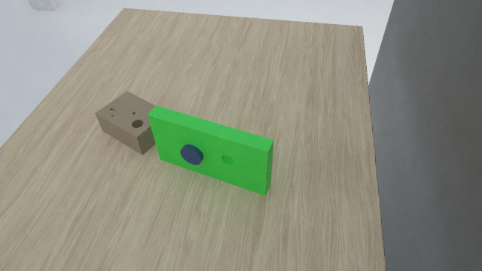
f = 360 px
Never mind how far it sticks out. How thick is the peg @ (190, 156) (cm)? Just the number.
3.8

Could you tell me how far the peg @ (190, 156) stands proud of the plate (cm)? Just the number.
0.9

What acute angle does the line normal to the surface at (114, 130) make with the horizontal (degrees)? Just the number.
0

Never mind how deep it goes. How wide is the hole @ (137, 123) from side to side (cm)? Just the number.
2.1

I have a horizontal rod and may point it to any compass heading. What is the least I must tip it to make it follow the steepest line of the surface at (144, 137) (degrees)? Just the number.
89

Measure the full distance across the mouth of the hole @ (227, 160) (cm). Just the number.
2.1

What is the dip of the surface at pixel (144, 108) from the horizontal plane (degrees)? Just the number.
0

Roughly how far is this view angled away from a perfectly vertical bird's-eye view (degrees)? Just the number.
44

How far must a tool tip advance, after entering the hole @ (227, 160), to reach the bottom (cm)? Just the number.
0.6

